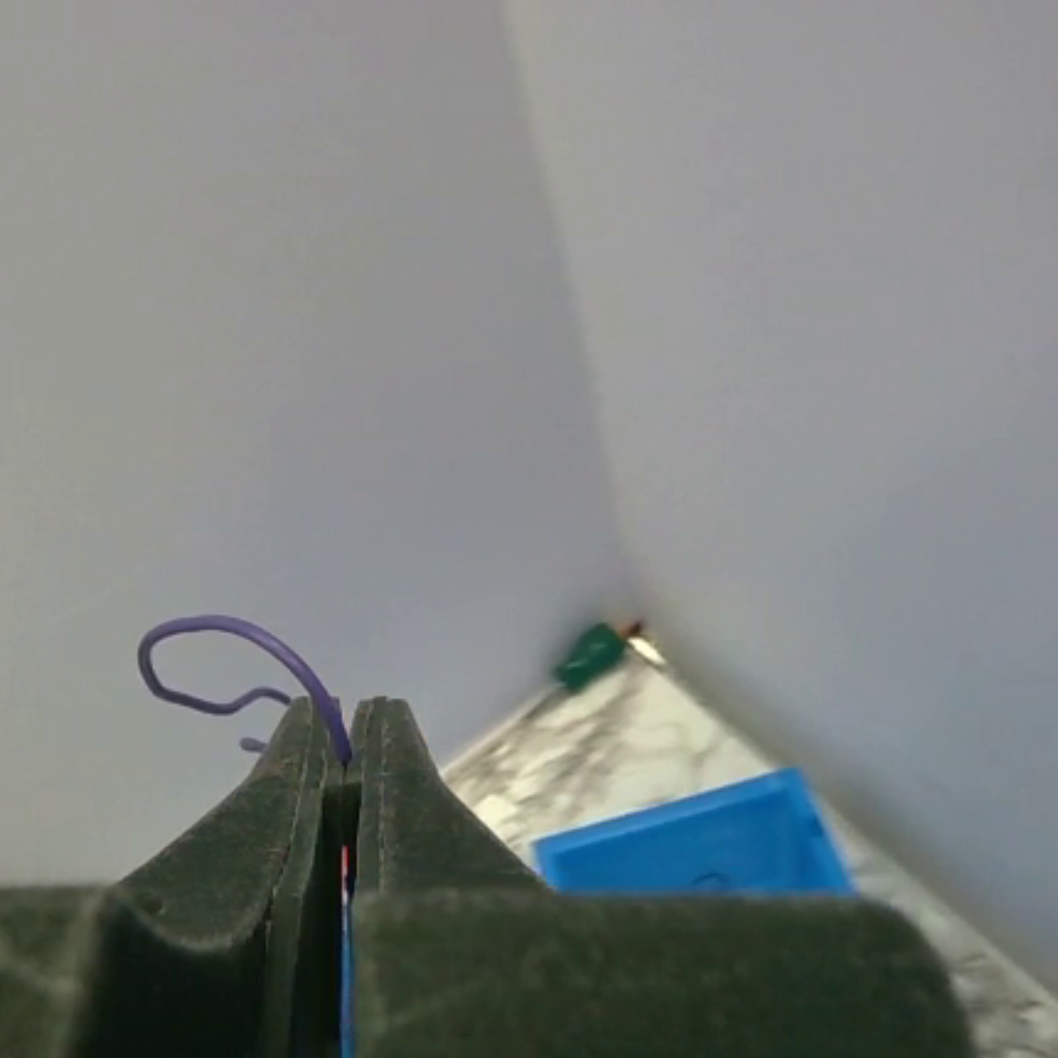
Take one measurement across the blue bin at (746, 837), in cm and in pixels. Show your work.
True span ≈ 13.8 cm
Edge pixels: (562, 832), (827, 832)
Span in pixels = 827 - 562 = 265 px
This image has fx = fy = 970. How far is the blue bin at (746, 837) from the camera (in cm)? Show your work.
Distance from the camera = focal length × true span / span in pixels = 970 × 13.8 / 265 = 50.5 cm
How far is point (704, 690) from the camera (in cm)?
71.5
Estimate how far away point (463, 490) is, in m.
0.59
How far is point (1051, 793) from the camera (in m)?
0.45
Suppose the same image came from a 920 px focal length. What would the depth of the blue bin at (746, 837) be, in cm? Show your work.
Distance from the camera = focal length × true span / span in pixels = 920 × 13.8 / 265 = 47.9 cm
